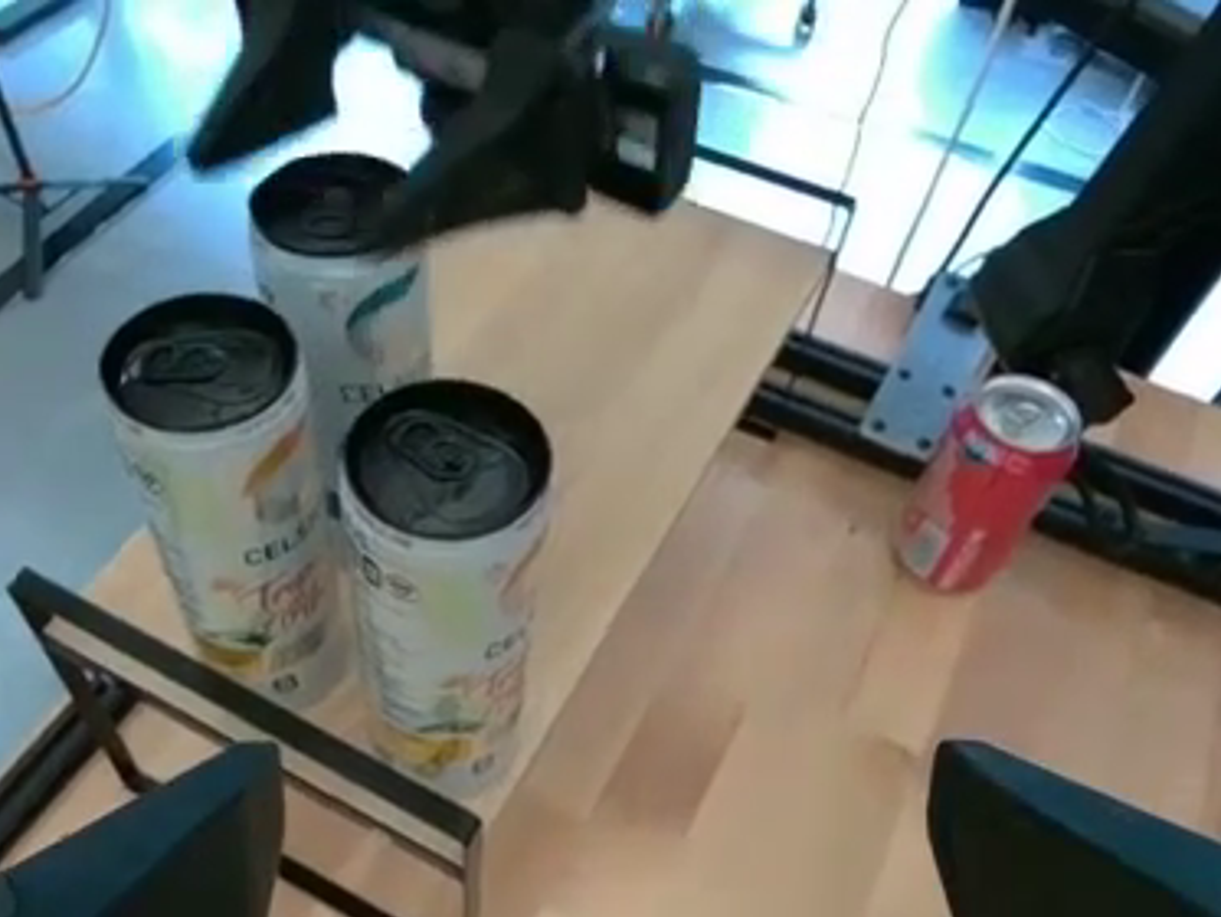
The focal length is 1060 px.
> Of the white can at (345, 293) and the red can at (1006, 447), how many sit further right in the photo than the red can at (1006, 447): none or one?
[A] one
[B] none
B
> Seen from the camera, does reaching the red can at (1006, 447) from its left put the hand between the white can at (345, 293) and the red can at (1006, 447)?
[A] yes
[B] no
A
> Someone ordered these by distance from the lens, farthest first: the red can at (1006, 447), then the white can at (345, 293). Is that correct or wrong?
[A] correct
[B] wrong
A
